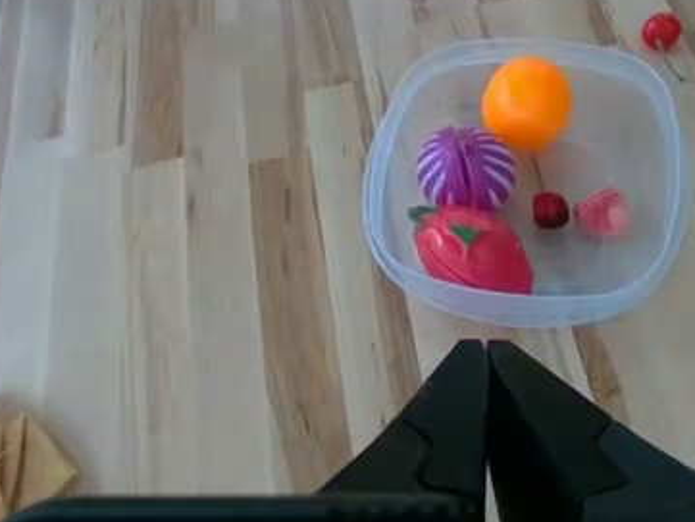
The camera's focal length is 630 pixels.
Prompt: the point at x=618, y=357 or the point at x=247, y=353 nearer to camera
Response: The point at x=618, y=357.

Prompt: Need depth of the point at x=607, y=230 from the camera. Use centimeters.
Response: 33.9 cm.

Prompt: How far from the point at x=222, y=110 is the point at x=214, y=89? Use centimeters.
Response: 2.1 cm.

